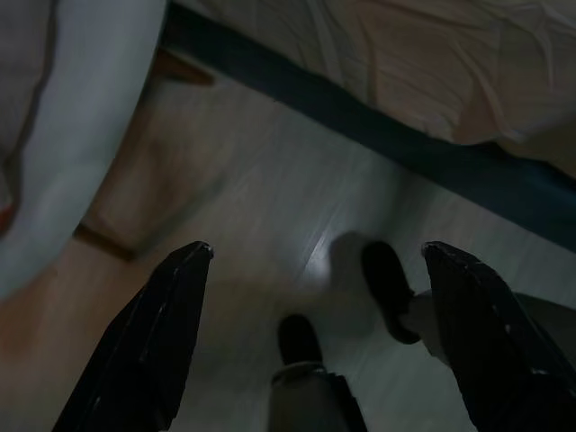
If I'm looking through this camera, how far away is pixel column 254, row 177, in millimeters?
679 mm
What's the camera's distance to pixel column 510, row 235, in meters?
0.703 m
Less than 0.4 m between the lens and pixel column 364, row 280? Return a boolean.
False
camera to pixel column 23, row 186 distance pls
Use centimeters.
21.3 cm
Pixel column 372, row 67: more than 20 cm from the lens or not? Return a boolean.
True
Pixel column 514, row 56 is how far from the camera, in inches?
12.1 in
